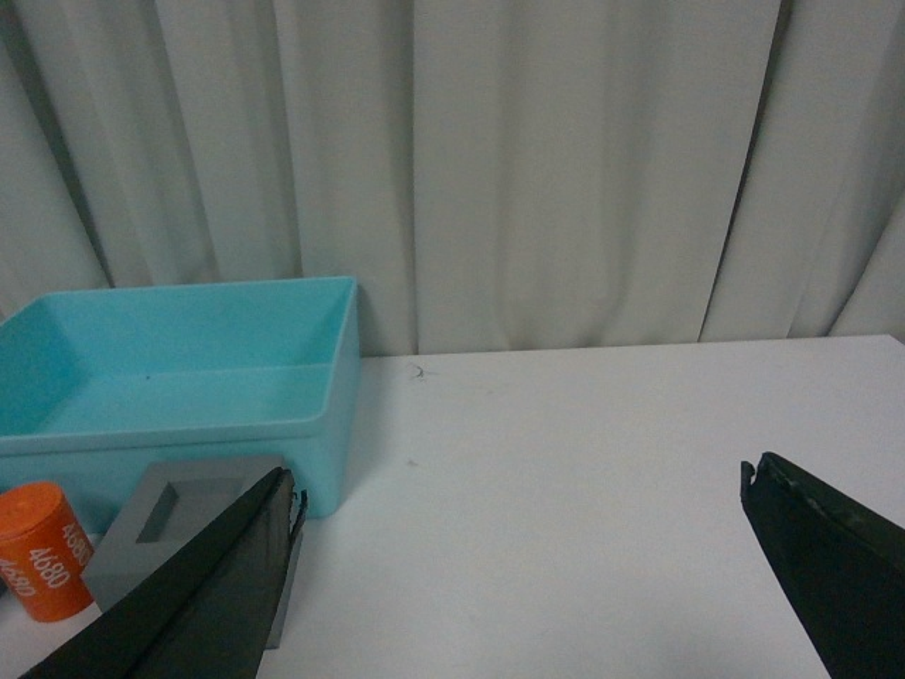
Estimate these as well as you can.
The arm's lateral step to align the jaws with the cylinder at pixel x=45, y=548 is 25.5 centimeters left.
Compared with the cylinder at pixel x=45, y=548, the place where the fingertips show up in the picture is higher.
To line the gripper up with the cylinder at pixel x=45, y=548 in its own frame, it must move 20.5 centimeters down.
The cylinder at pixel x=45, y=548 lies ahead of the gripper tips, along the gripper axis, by 15.4 centimeters.
